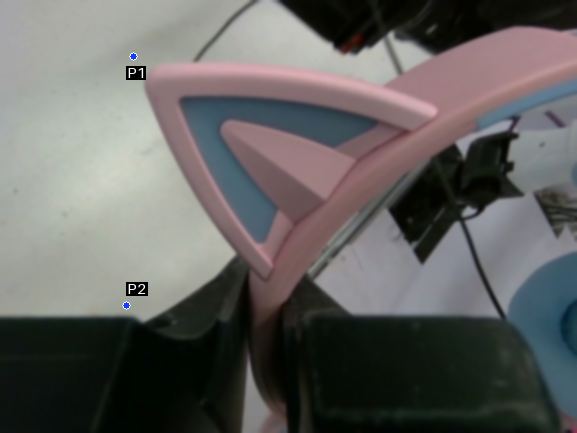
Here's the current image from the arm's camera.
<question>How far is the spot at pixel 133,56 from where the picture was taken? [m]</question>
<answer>~0.384 m.</answer>
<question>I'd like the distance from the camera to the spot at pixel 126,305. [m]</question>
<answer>~0.357 m.</answer>
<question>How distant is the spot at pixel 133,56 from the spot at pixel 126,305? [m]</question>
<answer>~0.267 m.</answer>
